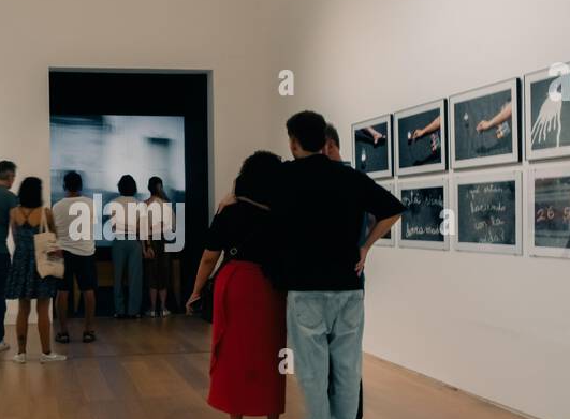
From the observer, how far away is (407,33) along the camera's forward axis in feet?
20.3

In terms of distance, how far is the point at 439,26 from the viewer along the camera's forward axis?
5.76m

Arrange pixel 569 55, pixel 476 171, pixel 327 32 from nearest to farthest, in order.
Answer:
pixel 569 55 < pixel 476 171 < pixel 327 32

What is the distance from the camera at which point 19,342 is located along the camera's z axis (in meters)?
6.14

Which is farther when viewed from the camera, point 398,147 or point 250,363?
point 398,147

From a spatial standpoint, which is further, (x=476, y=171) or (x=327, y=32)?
(x=327, y=32)

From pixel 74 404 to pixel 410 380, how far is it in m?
2.67

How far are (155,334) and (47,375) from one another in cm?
224

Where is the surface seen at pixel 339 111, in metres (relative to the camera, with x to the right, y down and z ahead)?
(0.49, -0.96, 7.47)

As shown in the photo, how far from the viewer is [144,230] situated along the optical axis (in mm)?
9079

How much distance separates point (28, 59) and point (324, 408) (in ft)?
21.9

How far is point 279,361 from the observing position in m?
3.83

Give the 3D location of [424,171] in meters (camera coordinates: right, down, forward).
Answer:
(1.02, -0.27, 5.90)

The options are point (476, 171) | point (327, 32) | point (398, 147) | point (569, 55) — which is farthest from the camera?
point (327, 32)

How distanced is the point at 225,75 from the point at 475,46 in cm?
469

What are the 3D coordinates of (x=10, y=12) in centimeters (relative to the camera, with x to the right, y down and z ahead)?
(-344, -249, 853)

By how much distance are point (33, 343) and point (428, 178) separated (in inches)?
168

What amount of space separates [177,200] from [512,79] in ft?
19.3

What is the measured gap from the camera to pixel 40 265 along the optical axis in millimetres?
6116

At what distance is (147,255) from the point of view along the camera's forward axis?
9258 mm

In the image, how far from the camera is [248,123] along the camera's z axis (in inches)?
377

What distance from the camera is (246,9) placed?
9662 millimetres
